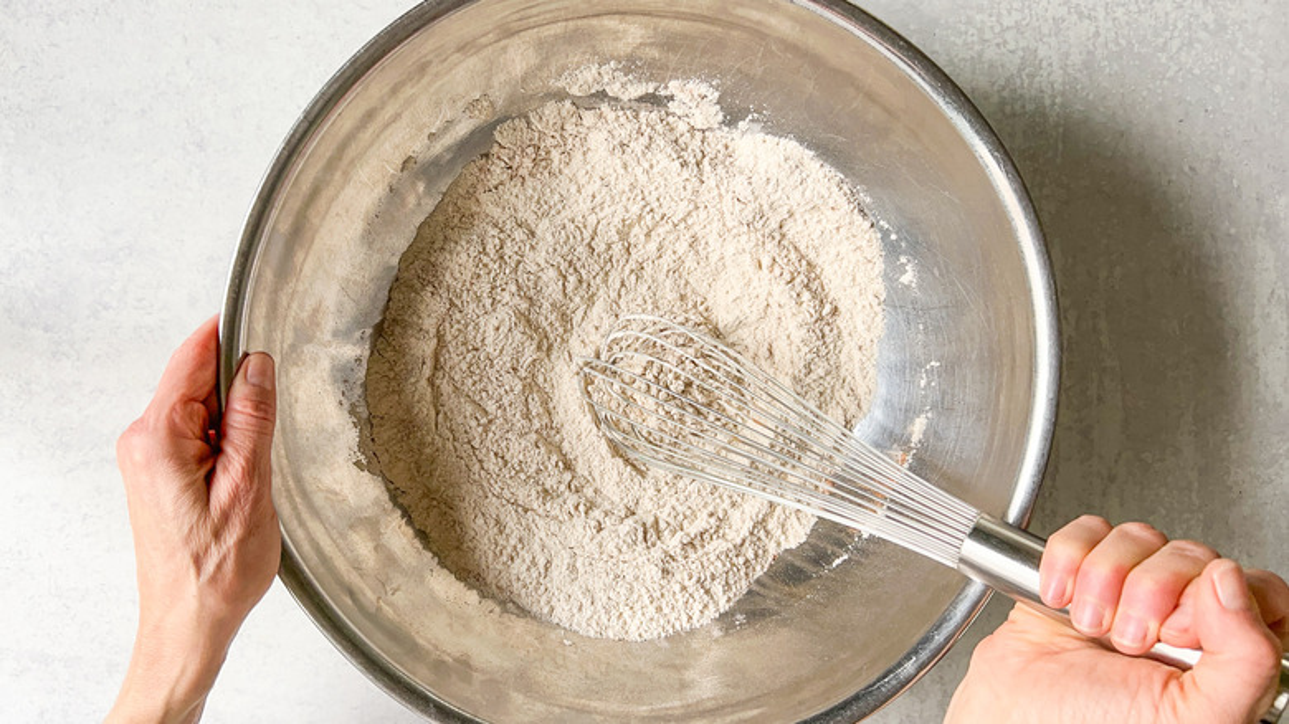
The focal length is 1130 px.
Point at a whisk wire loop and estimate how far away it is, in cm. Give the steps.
Location: (757, 435)
Opposite edges: (585, 359), (962, 538)
Span in pixels = sqrt((962 - 585)**2 + (538 - 359)**2) = 417 px
Real span ~ 16.5 cm
Distance from the camera = focal length * real span / span in pixels = 1130 * 16.5 / 417 = 44.7 cm
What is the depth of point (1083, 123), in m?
0.45
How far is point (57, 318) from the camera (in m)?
0.45
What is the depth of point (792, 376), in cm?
44.9
